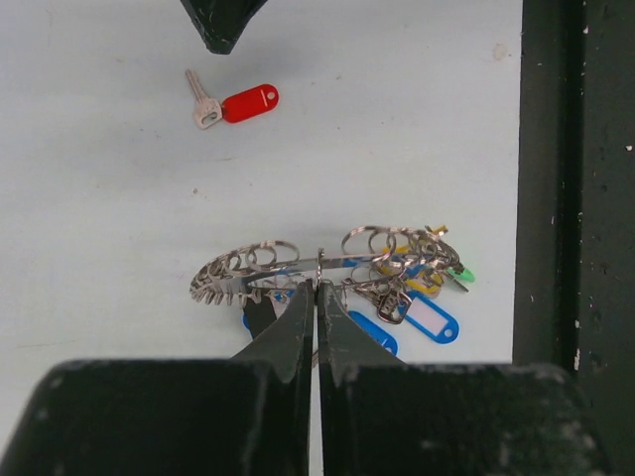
**Question:** Looking at this picture, how long is the red key? No need to be exact. Tell me briefly.
**Answer:** About 5 cm.

**Question:** Could you tell me the width of the red key? No need to be exact. Tell me briefly.
**Answer:** Probably around 2 cm.

**Question:** Tell me the distance between the camera and the red key. No need to be exact. Tell me briefly.
**Answer:** About 31 cm.

